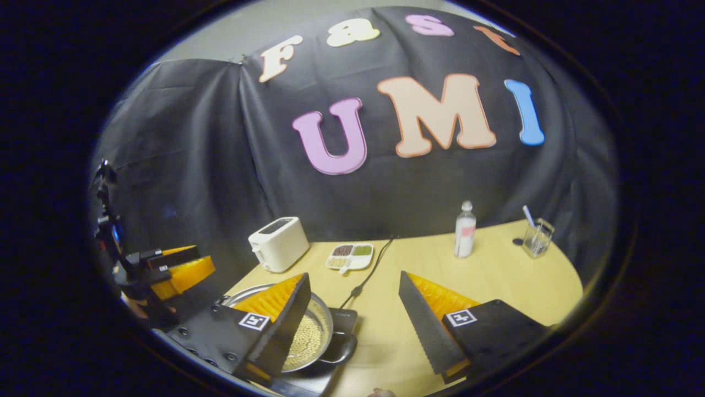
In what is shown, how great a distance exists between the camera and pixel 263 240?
47.2 centimetres

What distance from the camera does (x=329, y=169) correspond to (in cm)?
63.5

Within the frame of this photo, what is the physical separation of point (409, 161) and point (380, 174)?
0.113m

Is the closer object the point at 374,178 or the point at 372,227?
the point at 374,178

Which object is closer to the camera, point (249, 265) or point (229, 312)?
point (229, 312)

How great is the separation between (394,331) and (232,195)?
75.9 centimetres

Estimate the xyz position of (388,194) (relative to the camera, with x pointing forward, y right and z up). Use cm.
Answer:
(61.4, 12.0, 3.7)

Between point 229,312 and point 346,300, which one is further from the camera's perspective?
point 346,300

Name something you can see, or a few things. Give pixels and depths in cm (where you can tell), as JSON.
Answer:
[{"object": "bottle", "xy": [464, 229], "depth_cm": 41.9}, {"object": "pot", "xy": [311, 336]}, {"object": "wooden table", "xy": [495, 275]}, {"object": "white toaster", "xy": [278, 236], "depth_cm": 50.7}, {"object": "glass holder", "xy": [536, 237]}, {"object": "black induction cooktop", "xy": [346, 316], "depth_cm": 28.2}]

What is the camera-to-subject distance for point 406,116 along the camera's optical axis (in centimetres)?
48.2

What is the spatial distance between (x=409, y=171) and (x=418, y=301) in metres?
0.522

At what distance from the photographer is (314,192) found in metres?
0.691

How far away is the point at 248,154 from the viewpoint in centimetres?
70.1

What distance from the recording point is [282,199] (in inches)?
29.64

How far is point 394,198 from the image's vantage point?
2.013ft

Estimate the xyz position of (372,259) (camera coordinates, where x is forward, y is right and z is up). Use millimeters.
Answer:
(550, 59, -205)

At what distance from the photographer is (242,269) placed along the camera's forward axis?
1.931 ft

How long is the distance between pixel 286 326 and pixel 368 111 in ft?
2.026
